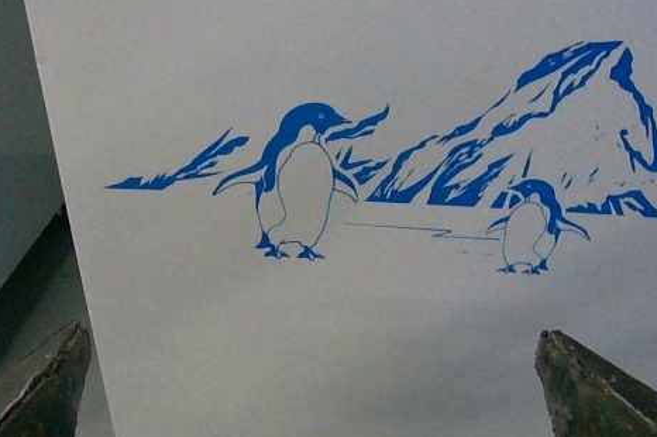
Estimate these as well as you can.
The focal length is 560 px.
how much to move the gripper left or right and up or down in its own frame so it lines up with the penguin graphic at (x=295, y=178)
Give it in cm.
1.6 to the right; 10.2 down
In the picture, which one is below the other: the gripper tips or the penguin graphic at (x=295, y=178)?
the gripper tips
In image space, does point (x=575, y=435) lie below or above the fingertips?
below
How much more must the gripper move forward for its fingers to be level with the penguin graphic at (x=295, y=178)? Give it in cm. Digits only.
29.0
